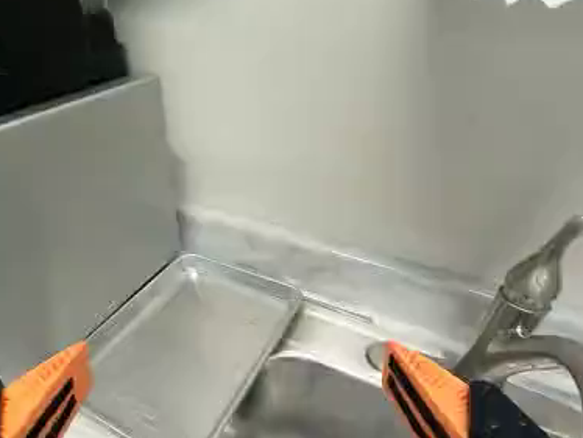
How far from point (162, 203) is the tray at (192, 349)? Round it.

23 centimeters.

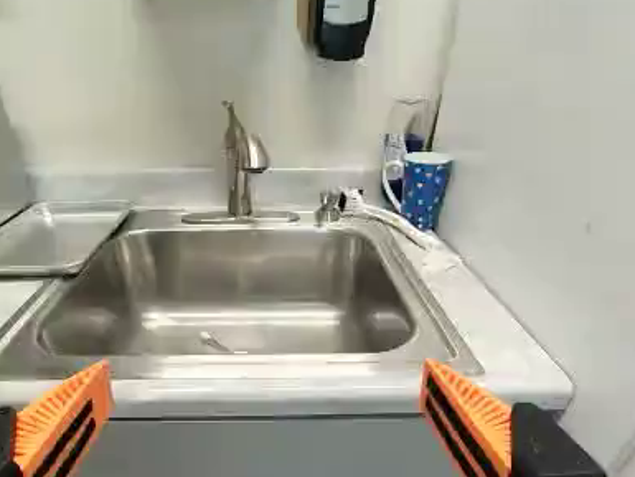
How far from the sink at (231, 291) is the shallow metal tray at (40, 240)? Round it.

38 centimeters.

